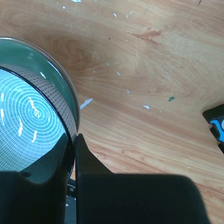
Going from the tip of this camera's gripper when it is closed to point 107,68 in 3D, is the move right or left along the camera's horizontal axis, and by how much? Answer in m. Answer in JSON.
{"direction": "right", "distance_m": 0.024}

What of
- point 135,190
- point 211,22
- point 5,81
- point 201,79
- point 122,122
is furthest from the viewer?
point 122,122

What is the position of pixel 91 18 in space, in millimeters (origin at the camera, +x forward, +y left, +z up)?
(186, 20, 88)

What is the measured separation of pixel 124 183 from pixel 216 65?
0.641 ft

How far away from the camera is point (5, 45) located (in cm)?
14.3

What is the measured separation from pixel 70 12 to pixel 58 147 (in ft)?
0.450

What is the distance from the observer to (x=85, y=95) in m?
0.219

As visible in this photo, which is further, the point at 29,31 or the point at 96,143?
the point at 96,143

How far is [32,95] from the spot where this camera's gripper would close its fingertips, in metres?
0.052

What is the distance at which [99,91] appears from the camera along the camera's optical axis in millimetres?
216

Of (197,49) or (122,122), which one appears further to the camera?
(122,122)

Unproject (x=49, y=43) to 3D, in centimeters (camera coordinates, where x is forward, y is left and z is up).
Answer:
(19.8, 6.4, 7.1)

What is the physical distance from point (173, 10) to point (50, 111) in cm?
13.7

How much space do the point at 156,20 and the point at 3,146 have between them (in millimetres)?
177

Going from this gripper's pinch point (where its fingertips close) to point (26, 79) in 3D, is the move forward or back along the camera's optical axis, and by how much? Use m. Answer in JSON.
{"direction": "back", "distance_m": 0.034}

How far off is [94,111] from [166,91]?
7.8 centimetres

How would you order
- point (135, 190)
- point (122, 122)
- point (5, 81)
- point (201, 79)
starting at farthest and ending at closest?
point (122, 122) > point (201, 79) > point (5, 81) > point (135, 190)

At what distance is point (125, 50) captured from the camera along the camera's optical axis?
0.645ft

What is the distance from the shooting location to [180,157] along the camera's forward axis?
0.797 ft

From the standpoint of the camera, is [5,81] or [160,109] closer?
[5,81]

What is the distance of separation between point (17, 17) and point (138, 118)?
164 millimetres

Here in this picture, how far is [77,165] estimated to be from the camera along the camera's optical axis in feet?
0.285

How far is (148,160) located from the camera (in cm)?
24.8

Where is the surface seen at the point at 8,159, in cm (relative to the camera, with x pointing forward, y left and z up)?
(16.7, 9.2, -4.2)

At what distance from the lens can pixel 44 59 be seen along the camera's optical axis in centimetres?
14.7

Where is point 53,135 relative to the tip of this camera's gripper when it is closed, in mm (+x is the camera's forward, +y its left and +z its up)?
(21, 22, -2)

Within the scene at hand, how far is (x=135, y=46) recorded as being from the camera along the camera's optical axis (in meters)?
0.195
